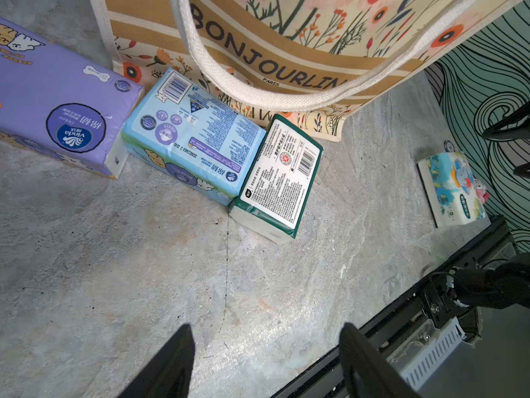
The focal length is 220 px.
Question: Where is the canvas bag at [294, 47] left-right relative to the gripper fingers, and how far? Answer in cm. Number only. Count right as positive.
Answer: +2.6

Question: Tell me how much farther the gripper must advance to line up with the canvas bag. Answer in cm. Number only.
Answer: 18.4

Question: how far in front of the tool tip is the light blue pack at [184, 131], along the approach
Answer in cm. Number only.
Answer: 19.5

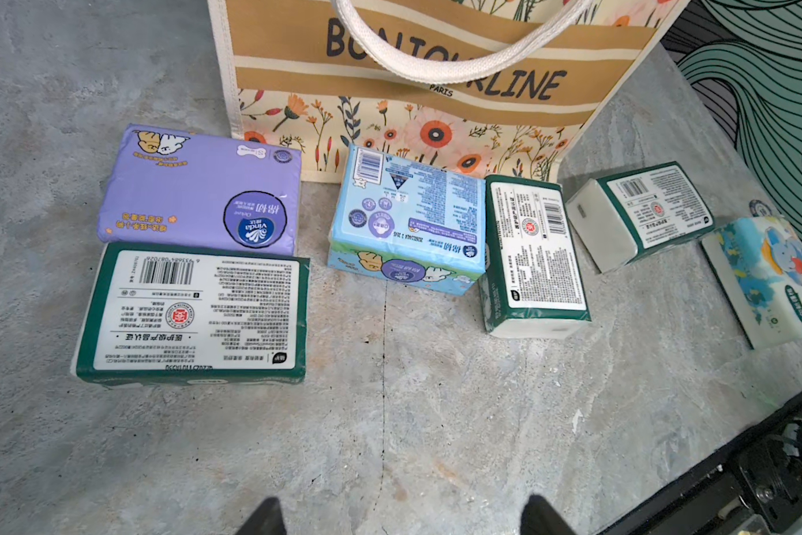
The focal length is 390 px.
Question: Where is the green pack at [197, 316] left-right relative to the gripper fingers, and how far? Answer in cm. Number only. Positive means right.
Answer: -13.9

Question: Tell me how much farther the gripper must advance to line up with the light blue pack at [408, 220]. Answer in cm. Number only.
Answer: 25.7

Question: how far in front of the tool tip is the green pack at [197, 316], along the approach
Answer in cm. Number only.
Answer: 16.4

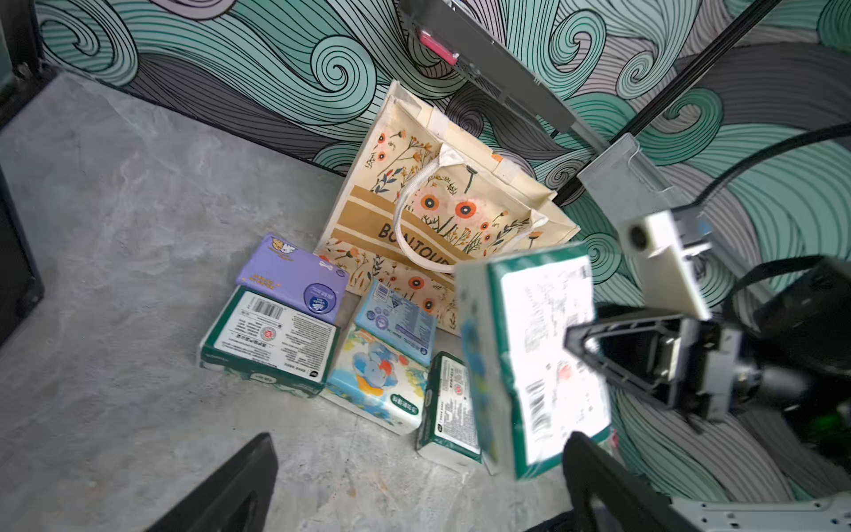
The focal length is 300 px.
Question: Where is the green-white pack at [527, 292] left-right relative to the gripper fingers, and how far? Answer in cm. Number only. Count right as positive.
Answer: +7.1

Question: Tell me how much farther the gripper must advance to line up with the green-white pack at [527, 292]. Answer in cm. Number only.
Answer: 10.7

Question: how far in front of the tool tip is the purple pack at [285, 272], along the approach
Answer in cm. Number only.
Answer: 30.8

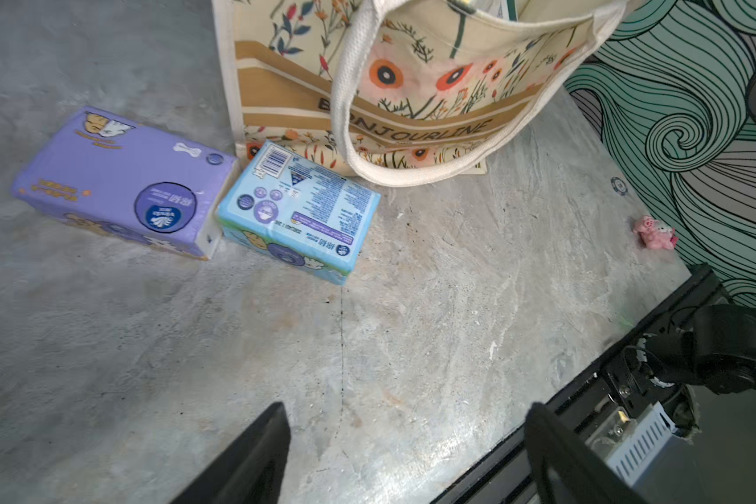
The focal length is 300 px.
Question: Where is the cream flower-print canvas bag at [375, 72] left-right relative to the gripper fingers, and how far? Answer in cm. Number only. Positive means right.
Answer: -2.5

Question: Tell me how much farther the gripper must advance to line up with the purple plastic-wrapped tissue pack at [120, 178]. Answer in cm. Number only.
Answer: 20.0

Question: how far in front of the tool tip is the light blue pack at [292, 209], along the approach
Answer in cm. Number only.
Answer: 22.3

